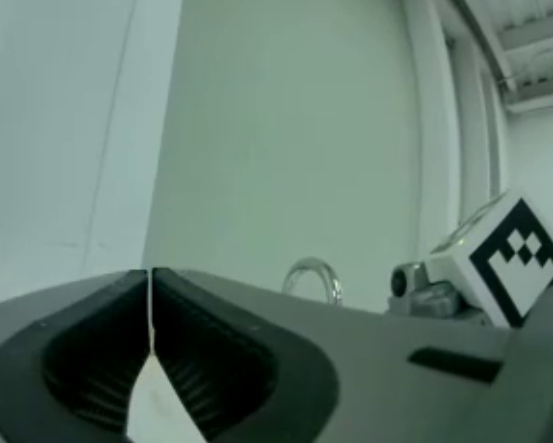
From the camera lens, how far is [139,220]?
41.5 centimetres

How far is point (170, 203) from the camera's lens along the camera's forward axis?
1.963ft

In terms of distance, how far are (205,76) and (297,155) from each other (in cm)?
36.5

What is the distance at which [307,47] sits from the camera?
907 millimetres

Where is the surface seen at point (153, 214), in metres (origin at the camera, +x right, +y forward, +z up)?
(-0.248, 0.572, 0.006)

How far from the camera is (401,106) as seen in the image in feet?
4.721

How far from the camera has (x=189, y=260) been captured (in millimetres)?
647

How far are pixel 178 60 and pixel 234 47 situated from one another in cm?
18.7

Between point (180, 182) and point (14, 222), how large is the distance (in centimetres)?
36.3

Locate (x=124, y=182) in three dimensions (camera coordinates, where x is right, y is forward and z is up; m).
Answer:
(-0.220, 0.389, 0.051)

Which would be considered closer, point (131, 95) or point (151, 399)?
point (131, 95)

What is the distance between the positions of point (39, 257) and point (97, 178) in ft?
0.471

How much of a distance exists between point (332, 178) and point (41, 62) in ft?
2.929

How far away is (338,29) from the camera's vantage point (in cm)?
105.1

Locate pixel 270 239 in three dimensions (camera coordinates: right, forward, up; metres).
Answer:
(-0.014, 0.819, -0.049)

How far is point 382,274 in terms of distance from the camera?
4.394 feet

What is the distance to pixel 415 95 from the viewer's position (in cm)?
159.0

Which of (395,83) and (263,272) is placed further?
(395,83)

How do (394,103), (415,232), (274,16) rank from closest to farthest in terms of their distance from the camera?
(274,16)
(394,103)
(415,232)

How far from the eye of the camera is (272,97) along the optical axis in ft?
2.600

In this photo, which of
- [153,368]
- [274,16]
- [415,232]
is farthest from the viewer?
[415,232]

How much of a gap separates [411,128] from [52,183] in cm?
162.3

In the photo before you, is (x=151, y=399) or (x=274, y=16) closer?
(x=151, y=399)
